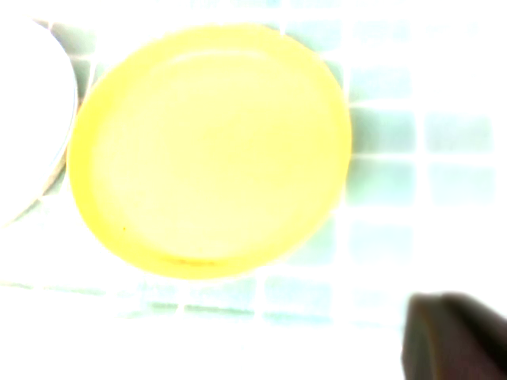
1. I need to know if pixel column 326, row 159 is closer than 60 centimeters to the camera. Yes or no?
Yes
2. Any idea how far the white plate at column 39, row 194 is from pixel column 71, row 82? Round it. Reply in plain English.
As the crow flies, the white plate at column 39, row 194 to pixel column 71, row 82 is 9 centimeters.
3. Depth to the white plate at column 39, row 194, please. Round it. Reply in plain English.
The z-distance from the camera to the white plate at column 39, row 194 is 33 centimeters.
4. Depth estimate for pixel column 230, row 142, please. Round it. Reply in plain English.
Pixel column 230, row 142 appears at a camera distance of 33 centimeters.
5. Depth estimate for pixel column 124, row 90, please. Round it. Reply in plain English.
In this image, the depth of pixel column 124, row 90 is roughly 35 centimeters.
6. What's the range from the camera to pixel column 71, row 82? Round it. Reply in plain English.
From the lens, pixel column 71, row 82 is about 35 centimeters away.
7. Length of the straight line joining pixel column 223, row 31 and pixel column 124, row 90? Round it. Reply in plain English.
The segment joining pixel column 223, row 31 and pixel column 124, row 90 has a length of 9 centimeters.
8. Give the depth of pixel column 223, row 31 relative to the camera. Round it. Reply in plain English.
From the viewpoint of this photo, pixel column 223, row 31 is 35 centimeters away.
